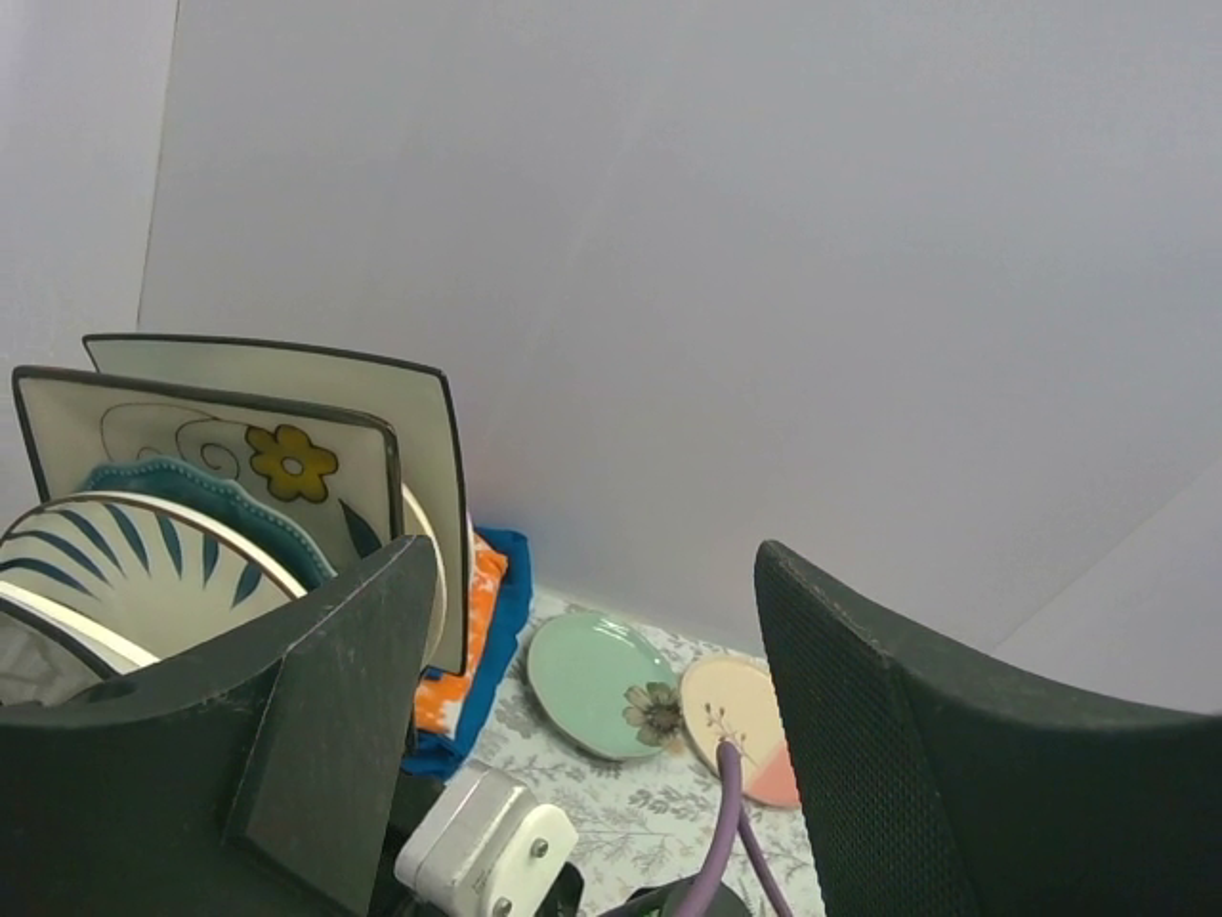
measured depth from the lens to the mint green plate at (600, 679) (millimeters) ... 882
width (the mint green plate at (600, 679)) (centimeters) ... 19.1
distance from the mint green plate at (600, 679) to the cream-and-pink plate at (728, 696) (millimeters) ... 185
